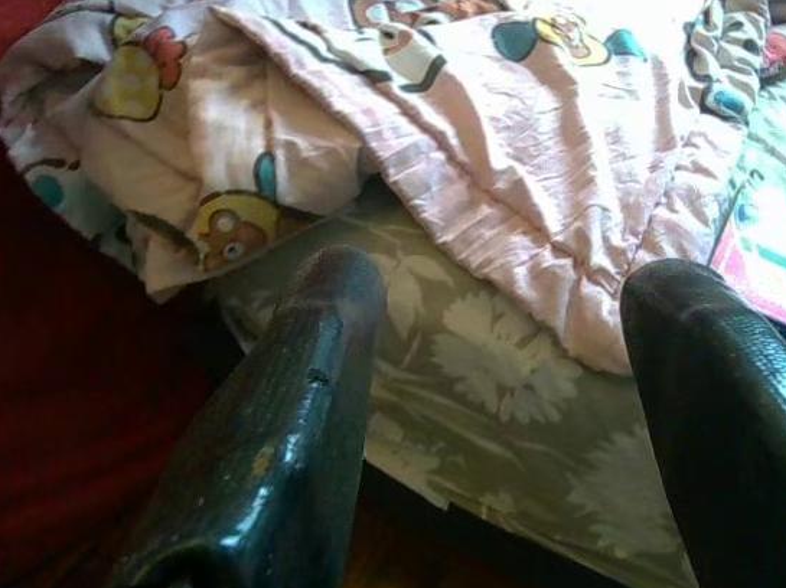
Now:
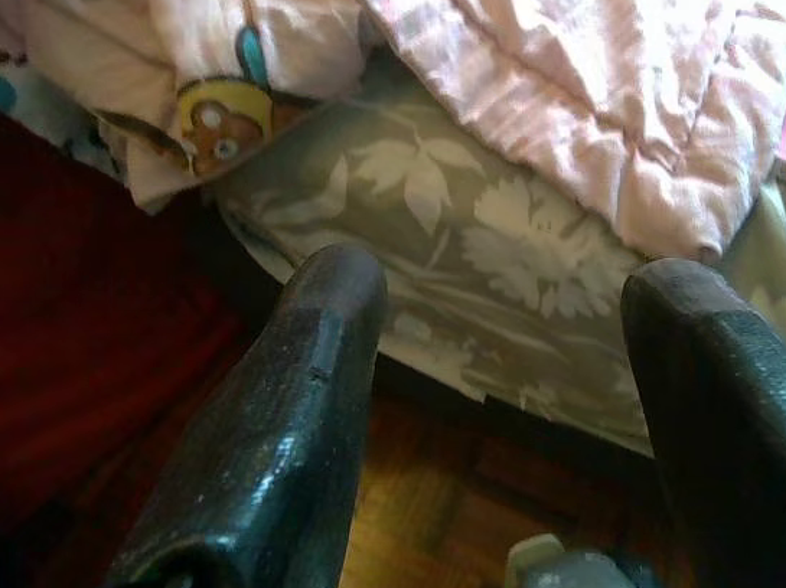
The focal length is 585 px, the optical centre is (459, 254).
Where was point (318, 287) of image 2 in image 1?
on the gripper
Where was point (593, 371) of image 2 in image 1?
[548, 479]
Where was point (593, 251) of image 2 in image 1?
[544, 360]
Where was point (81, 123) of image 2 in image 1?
[112, 221]
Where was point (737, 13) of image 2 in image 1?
[676, 168]
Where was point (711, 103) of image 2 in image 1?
[649, 239]
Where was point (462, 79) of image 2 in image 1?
[440, 207]
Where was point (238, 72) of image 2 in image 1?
[253, 189]
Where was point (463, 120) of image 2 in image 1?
[439, 240]
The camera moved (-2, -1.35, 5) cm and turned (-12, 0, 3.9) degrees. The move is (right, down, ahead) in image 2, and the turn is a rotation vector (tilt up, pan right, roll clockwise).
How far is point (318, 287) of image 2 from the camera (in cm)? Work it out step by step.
Match in image 1: it moves with the camera, so can't triangulate
Estimated depth ~ 8.3 cm
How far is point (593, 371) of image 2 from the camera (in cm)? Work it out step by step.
Match in image 1: (548, 479)
Lens distortion: small
With the camera's turn undone = (548, 479) rotated by (12, 0, -3.9) degrees = (553, 341)
Parallax in x = 553 - 593 = -40 px
Pixels from centre = 553 - 459 = 94 px
Depth = (focal length * move right - pixels from centre * move ahead) / parallax = (585 * (-2) - 94 * 5) / (-40) = (-1170 - 470) / (-40) = -1640 / (-40) = 41.0 cm
